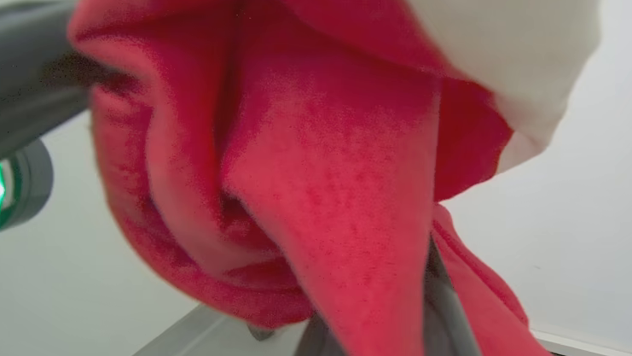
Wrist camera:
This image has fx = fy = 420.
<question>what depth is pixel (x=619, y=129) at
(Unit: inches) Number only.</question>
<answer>17.0</answer>
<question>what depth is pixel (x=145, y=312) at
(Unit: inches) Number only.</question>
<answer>30.4</answer>
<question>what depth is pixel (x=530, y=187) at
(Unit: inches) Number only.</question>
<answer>21.3</answer>
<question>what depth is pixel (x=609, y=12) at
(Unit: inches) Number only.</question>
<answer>15.5</answer>
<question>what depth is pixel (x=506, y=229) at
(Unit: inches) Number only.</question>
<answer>23.5</answer>
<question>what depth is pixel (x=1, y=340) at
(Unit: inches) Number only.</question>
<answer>25.0</answer>
